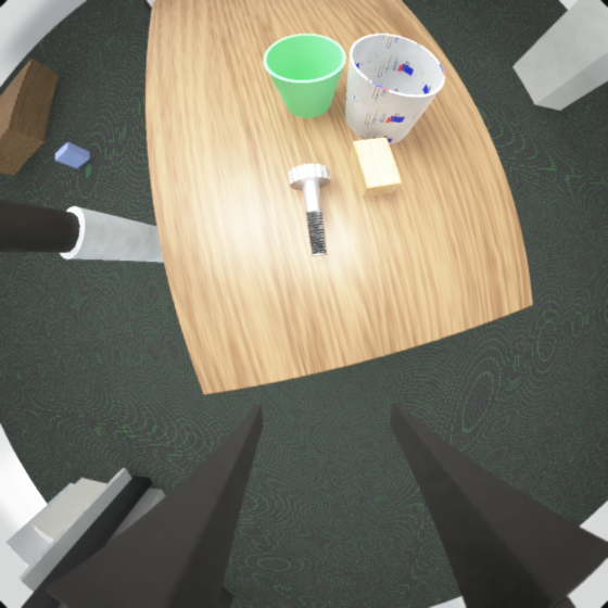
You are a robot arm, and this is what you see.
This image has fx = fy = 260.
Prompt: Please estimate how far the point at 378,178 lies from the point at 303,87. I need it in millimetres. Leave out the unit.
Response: 130

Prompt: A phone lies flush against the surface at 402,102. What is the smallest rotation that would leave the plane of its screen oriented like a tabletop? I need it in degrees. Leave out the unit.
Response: 89

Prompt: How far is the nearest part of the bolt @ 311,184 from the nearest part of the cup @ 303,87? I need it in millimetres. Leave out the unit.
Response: 85

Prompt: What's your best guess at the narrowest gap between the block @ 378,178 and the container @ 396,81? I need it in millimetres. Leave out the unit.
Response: 9

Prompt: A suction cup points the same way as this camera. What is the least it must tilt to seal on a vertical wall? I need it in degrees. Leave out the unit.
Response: 83

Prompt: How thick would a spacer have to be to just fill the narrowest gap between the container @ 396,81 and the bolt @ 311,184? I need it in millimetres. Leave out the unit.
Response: 73

